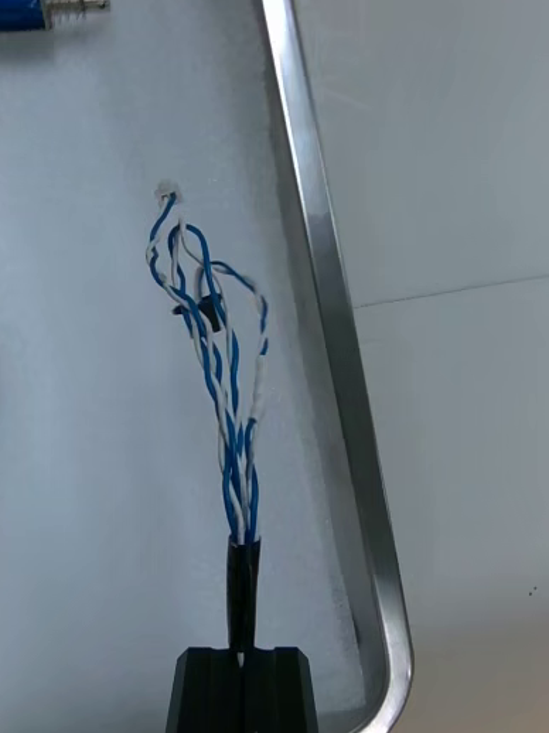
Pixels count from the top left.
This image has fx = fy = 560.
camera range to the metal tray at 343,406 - 0.204 m.
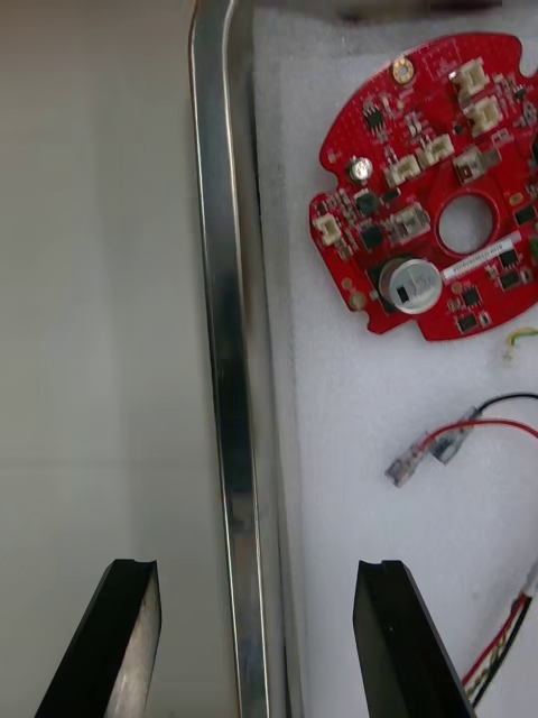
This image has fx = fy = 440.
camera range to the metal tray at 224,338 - 0.135 m.
